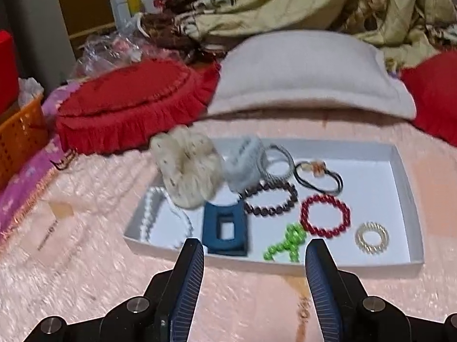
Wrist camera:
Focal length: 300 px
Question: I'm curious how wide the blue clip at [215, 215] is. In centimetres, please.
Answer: 5 cm

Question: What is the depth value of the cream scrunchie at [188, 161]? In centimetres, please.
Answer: 41 cm

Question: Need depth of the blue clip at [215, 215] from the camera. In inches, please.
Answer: 14 in

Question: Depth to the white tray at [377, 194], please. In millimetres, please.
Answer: 376 mm

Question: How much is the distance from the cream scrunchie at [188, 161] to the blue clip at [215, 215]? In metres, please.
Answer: 0.11 m

